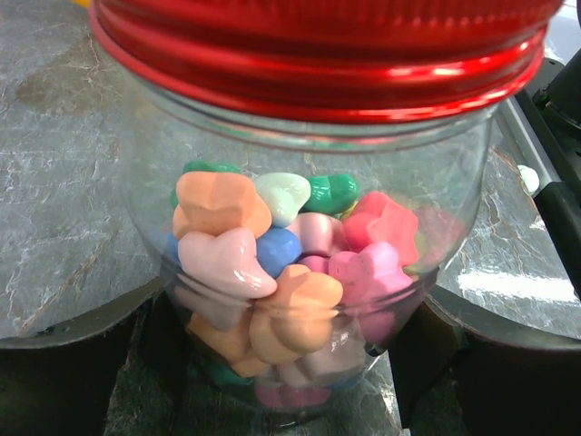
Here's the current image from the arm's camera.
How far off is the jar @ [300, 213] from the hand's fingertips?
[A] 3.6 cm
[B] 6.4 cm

B

